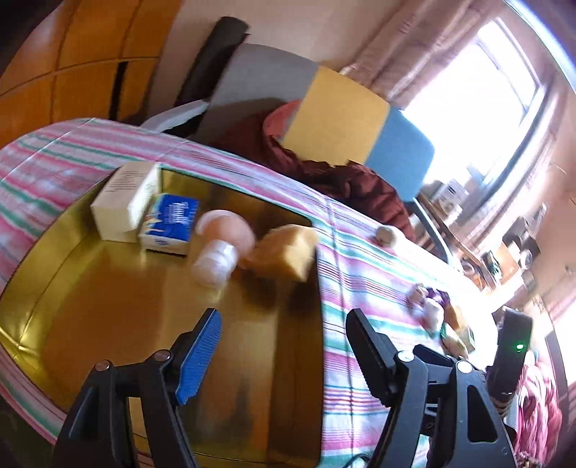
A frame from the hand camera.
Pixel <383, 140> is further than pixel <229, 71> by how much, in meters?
roughly 0.169 metres

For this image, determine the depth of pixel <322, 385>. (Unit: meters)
roughly 0.139 metres

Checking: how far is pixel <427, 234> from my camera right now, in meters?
roughly 1.576 metres

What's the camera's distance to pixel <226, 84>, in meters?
roughly 0.733 metres

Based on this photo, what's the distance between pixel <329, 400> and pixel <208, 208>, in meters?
roughly 0.273 metres

